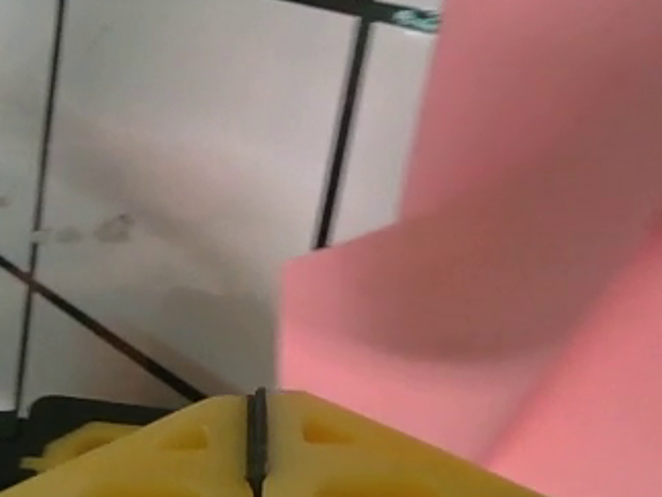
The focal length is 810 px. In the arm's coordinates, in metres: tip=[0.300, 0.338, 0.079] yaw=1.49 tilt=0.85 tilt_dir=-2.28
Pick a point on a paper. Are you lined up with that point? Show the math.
Paper: pixel (624, 301)
Going straight down, the gripper lands at: (512, 329)
Error right in the picture ~ 0.019 m
Error up in the picture ~ 0.007 m
Picture right, in the arm's axes = (cos(yaw), sin(yaw)) = (cos(1.49), sin(1.49)) = (0.081, 0.997)
Picture up, in the arm's axes = (-sin(yaw), cos(yaw)) = (-0.997, 0.081)
Move = error right * picture right + error up * picture up = 0.019 * (0.081, 0.997) + 0.007 * (-0.997, 0.081) = (-0.005, 0.020) m
New position = tip + move = (0.300, 0.338) + (-0.005, 0.020) = (0.295, 0.358) m
Distance to move = sqrt((-0.005)**2 + 0.020**2) = 0.021 m
Lined up (within 0.02 m)? 0.021 >= 0.02, so no
